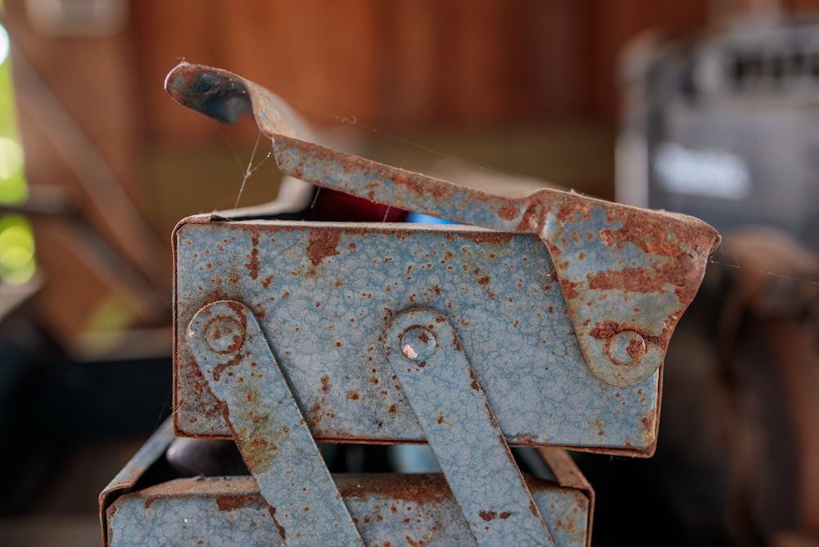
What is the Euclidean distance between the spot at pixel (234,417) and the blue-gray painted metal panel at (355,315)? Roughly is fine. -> 3 centimeters.
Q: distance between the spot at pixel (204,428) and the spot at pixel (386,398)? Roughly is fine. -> 4 centimeters.
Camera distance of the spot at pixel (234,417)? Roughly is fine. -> 24 centimeters.
